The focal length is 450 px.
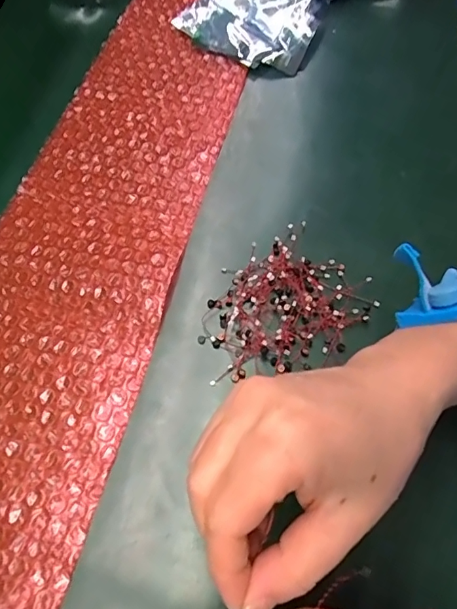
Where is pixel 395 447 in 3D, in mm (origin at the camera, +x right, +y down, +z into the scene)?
(53, 46, 145)

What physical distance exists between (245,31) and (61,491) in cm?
40.7

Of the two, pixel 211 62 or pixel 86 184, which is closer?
pixel 86 184

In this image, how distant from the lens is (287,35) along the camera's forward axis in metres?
0.387

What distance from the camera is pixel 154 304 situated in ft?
0.922

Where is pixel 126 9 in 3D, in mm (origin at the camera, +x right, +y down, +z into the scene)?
(-102, -296, 437)

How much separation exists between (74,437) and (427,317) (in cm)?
19.5

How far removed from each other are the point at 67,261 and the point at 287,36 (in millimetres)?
277

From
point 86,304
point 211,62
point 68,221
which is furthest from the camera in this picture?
point 211,62

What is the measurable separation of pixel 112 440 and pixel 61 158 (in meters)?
0.225

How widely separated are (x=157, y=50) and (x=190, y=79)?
0.052 meters

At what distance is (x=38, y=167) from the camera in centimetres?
34.5

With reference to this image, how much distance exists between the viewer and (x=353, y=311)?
0.286 metres

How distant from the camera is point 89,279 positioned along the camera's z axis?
0.951 feet

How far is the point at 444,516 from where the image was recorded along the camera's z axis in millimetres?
251

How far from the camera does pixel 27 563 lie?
0.731 feet

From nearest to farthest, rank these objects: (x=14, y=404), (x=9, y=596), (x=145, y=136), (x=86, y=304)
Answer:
(x=9, y=596), (x=14, y=404), (x=86, y=304), (x=145, y=136)

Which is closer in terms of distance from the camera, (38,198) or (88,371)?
(88,371)

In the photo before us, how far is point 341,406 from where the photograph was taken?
140mm

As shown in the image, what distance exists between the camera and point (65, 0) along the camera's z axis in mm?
434

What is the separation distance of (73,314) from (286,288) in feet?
0.455

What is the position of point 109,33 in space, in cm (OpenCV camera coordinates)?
(-11.5, -26.2, 42.0)

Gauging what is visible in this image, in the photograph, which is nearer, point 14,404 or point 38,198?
point 14,404
